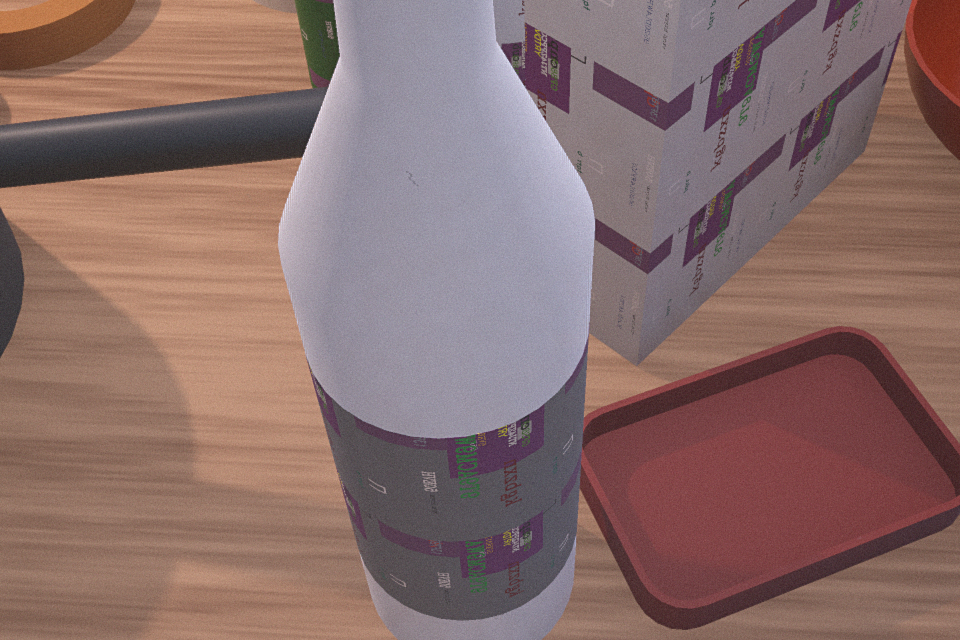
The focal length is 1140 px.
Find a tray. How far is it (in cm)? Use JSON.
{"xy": [766, 475], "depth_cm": 43.5}
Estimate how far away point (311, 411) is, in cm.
46.4
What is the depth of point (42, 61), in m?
0.604
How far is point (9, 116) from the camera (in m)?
0.583
